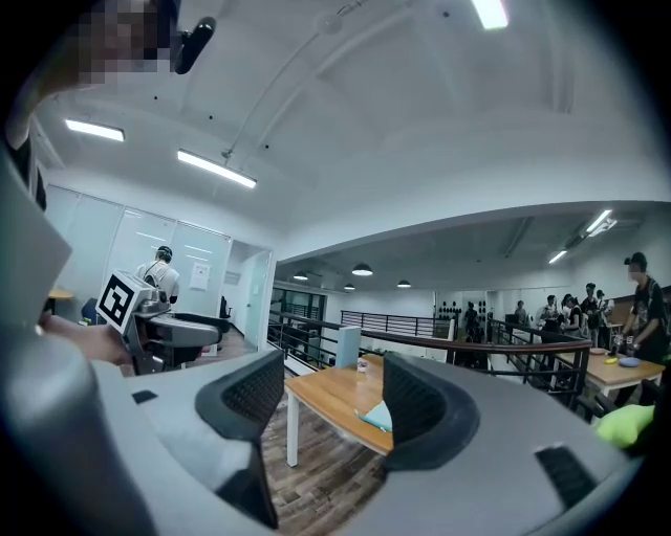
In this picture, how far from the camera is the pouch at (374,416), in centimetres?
54.6
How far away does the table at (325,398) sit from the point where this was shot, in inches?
27.8
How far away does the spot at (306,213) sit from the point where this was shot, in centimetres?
313.5
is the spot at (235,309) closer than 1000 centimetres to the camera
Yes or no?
yes
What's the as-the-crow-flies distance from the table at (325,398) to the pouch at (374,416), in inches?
10.9
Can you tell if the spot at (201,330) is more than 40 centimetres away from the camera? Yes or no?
no
